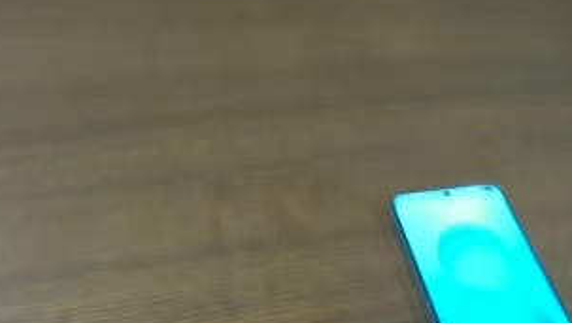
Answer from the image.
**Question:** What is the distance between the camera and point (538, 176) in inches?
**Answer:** 14.8

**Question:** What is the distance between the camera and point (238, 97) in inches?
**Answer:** 15.7

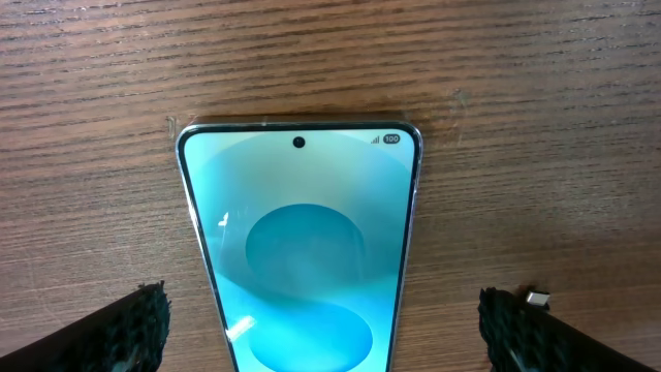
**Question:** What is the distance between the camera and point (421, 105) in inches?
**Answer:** 4.0

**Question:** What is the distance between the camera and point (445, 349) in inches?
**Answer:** 6.3

